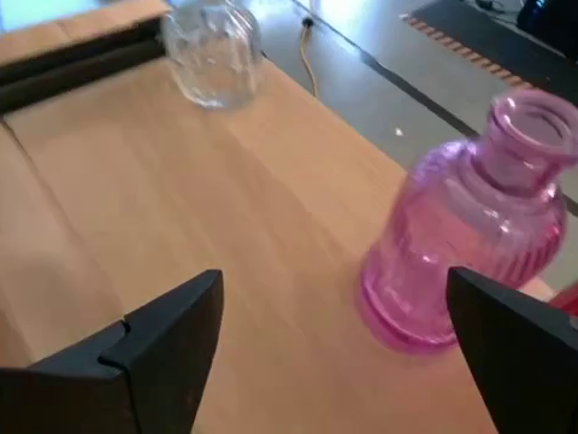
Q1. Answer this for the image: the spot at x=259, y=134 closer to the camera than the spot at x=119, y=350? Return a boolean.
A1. false

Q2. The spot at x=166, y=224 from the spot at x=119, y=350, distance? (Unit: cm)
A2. 17.9 cm

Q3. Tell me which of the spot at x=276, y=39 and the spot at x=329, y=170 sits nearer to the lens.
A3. the spot at x=329, y=170

